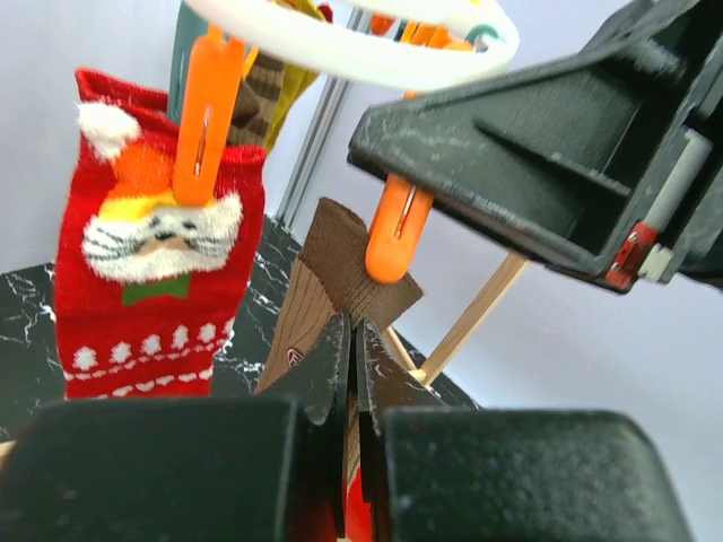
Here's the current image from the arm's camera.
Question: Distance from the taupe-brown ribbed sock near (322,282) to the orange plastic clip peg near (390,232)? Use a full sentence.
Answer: As the crow flies, the orange plastic clip peg near (390,232) to the taupe-brown ribbed sock near (322,282) is 3.8 centimetres.

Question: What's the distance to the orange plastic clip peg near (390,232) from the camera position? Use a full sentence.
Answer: From where the picture was taken, the orange plastic clip peg near (390,232) is about 13.5 centimetres away.

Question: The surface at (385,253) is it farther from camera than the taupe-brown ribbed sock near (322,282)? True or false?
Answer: false

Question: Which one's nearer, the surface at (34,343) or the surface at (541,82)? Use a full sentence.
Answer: The surface at (34,343) and the surface at (541,82) differ in depth, and the closer of them is the surface at (541,82).

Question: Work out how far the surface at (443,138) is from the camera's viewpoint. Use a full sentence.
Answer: The distance between the lens and the surface at (443,138) is 12.9 centimetres.

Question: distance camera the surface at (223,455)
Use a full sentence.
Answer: In camera coordinates, the surface at (223,455) has a depth of 3.2 centimetres.

